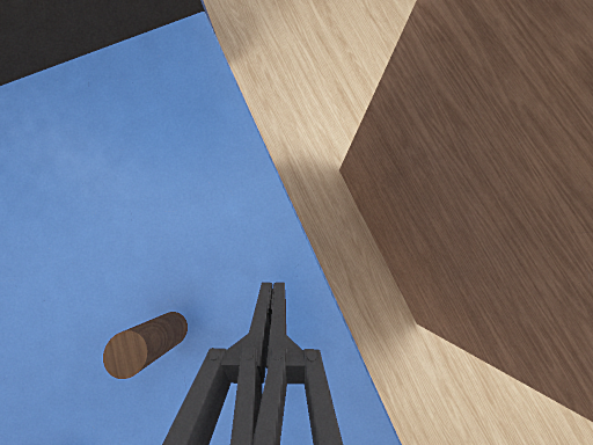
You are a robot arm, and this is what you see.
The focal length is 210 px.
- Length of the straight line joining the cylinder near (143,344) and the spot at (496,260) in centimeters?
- approximately 60.3 cm
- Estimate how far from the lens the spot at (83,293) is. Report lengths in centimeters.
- approximately 20.5 cm
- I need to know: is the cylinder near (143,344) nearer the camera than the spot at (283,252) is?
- yes
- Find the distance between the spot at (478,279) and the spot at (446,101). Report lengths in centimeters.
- approximately 41.4 cm
